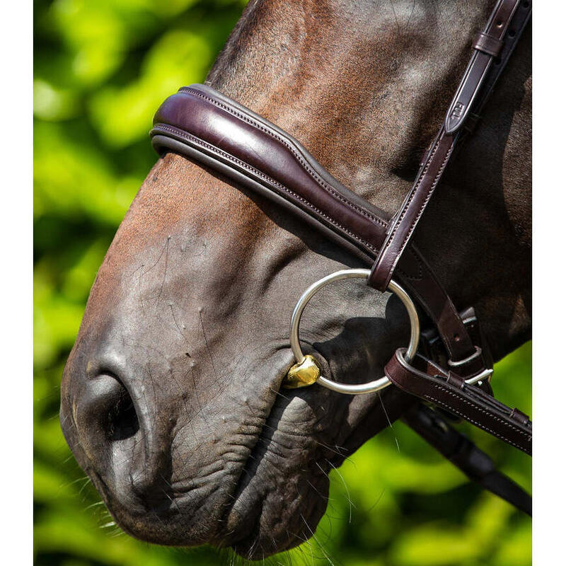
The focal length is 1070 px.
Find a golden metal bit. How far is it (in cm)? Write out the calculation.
Location: (303, 373)
Edge pixels: (284, 387), (318, 362)
Span in pixels = √((318 - 284)² + (387 - 362)²) = 42 px
Physical span ≈ 2.3 cm
Depth = focal length × physical span / span in pixels = 1070 × 2.3 / 42 = 58.6 cm
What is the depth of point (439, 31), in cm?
58.4
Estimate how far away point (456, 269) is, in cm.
62.5
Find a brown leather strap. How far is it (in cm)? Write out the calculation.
Location: (295, 189)
Edge pixels: (170, 96), (473, 345)
Span in pixels = √((473 - 170)² + (345 - 96)²) = 392 px
Physical span ≈ 21.6 cm
Depth = focal length × physical span / span in pixels = 1070 × 21.6 / 392 = 59.0 cm
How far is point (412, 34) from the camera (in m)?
0.584
